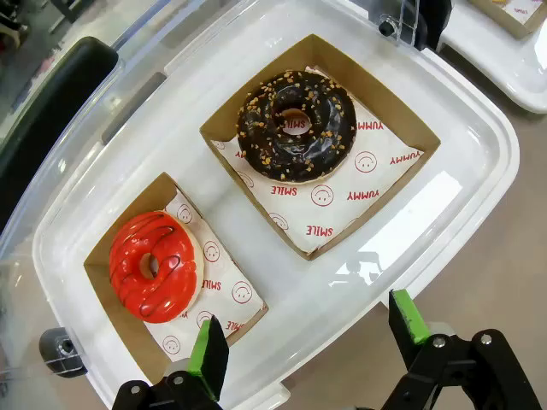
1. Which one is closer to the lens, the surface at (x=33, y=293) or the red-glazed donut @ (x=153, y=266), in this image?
The red-glazed donut @ (x=153, y=266).
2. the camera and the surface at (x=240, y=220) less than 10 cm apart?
No.
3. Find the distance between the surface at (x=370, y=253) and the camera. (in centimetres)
~22.6 cm.
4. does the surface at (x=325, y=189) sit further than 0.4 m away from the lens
No.
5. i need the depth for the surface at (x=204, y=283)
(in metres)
~0.255 m.
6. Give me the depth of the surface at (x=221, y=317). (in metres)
~0.247 m.
